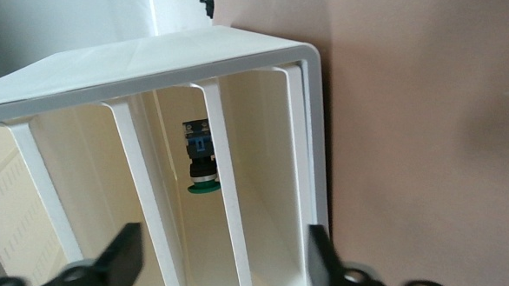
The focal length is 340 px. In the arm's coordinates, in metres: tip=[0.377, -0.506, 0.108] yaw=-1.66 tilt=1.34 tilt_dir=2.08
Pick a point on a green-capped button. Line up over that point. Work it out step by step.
Green-capped button: pixel (201, 161)
Going straight down, the gripper lands at: (422, 191)
Offset right in the picture: about -0.164 m
Offset up in the picture: about -0.101 m, ignoring height (the point only appears above the landing spot because of the viewpoint)
Picture right, in the arm's axes = (cos(yaw), sin(yaw)) = (cos(-1.66), sin(-1.66)) = (-0.089, -0.996)
Picture up, in the arm's axes = (-sin(yaw), cos(yaw)) = (0.996, -0.089)
Move = offset right * picture right + offset up * picture up = -0.164 * (-0.089, -0.996) + (-0.101) * (0.996, -0.089) = (-0.086, 0.172) m
Goal = tip + move = (0.377, -0.506) + (-0.086, 0.172) = (0.291, -0.334) m
Distance to move = sqrt((-0.086)^2 + 0.172^2) = 0.192 m
Lined up before moving (within 0.02 m)? 0.192 >= 0.02, so no
